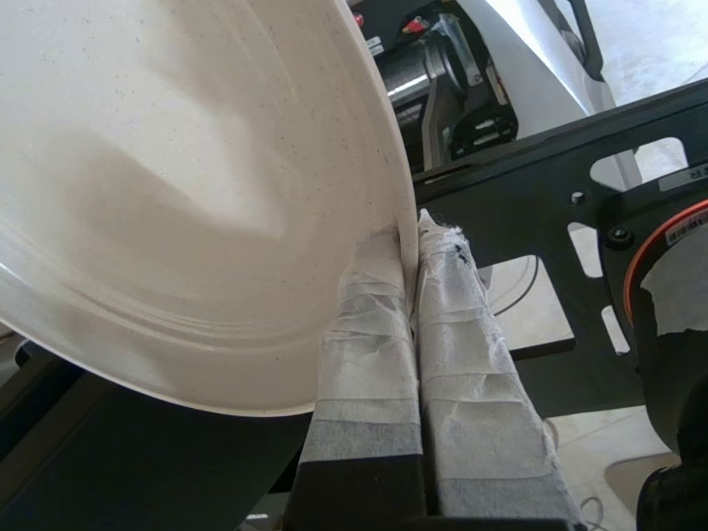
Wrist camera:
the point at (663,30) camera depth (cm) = 90.6
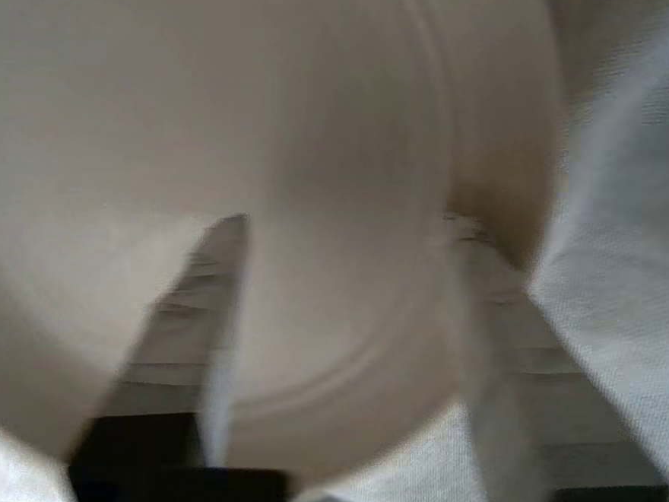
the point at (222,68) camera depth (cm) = 12.9
